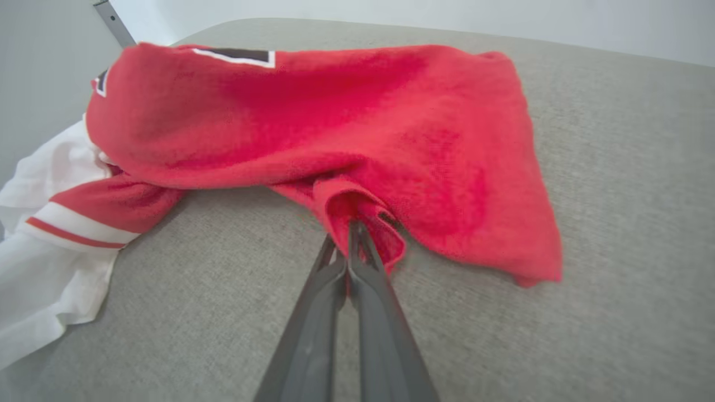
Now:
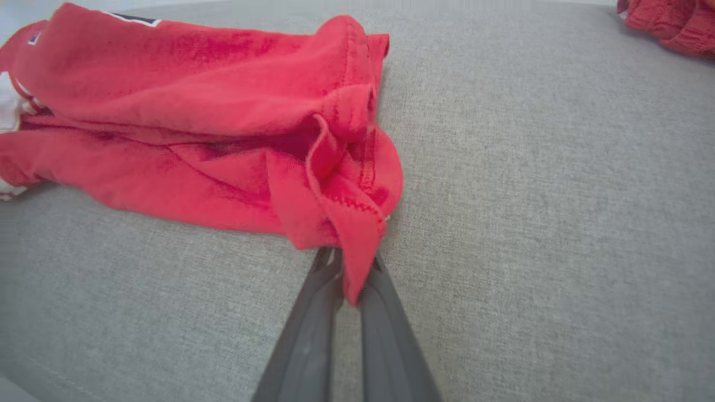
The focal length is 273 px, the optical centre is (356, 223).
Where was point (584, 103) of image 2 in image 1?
out of view
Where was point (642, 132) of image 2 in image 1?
out of view
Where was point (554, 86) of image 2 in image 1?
out of view
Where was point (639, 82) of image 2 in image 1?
out of view
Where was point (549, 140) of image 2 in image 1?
out of view
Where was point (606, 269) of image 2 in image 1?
out of view
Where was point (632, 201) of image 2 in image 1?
out of view
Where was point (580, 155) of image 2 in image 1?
out of view
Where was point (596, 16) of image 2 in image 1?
out of view
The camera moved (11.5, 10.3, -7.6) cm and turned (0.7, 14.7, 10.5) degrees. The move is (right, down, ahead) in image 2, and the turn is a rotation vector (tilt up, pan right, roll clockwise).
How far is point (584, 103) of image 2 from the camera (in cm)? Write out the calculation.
Same point in image 1: out of view, so can't triangulate
Estimated depth ≈ 15.4 cm
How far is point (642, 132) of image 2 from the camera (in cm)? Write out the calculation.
Same point in image 1: out of view, so can't triangulate
Estimated depth ≈ 14.0 cm
